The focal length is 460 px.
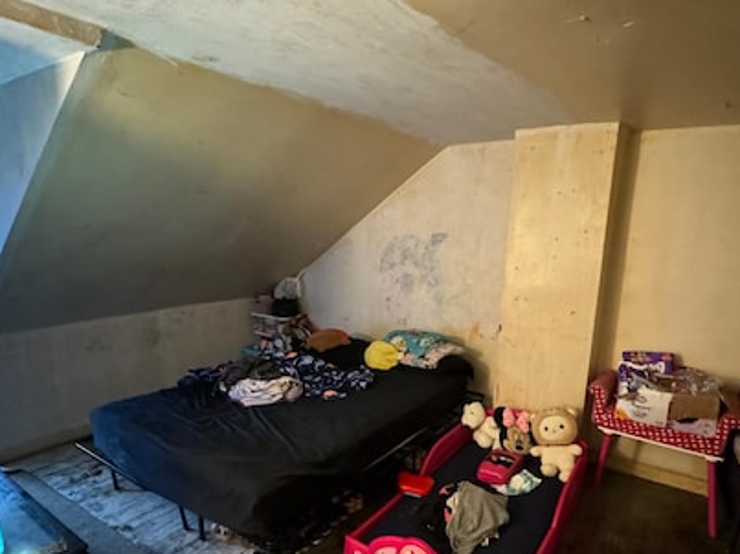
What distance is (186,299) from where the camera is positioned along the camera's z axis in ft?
13.2

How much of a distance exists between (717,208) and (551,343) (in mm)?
1154

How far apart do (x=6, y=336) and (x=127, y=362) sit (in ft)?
2.64

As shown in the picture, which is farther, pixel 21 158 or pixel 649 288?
pixel 649 288

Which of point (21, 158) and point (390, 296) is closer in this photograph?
point (21, 158)

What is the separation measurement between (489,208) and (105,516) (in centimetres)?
304

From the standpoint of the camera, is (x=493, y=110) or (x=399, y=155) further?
(x=399, y=155)

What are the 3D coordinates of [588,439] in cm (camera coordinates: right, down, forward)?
(147, 110, 291)

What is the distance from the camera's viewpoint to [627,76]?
6.07 ft

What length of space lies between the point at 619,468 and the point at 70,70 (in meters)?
3.57

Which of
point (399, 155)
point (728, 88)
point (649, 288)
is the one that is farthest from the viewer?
point (399, 155)

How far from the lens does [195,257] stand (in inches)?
140

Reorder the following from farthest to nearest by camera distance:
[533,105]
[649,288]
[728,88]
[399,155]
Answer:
[399,155]
[649,288]
[533,105]
[728,88]

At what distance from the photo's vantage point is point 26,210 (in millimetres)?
2385

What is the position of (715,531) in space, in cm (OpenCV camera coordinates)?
(178, 132, 216)

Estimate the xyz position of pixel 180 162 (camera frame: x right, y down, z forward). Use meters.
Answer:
(-1.02, -0.59, 2.63)

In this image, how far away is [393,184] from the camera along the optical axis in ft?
12.3

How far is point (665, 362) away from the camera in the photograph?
2.62 metres

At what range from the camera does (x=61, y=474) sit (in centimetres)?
284

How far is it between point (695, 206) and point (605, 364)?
1.06 metres

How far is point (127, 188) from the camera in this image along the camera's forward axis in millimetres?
2596

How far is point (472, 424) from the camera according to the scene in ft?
9.13

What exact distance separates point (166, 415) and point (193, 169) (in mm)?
1379
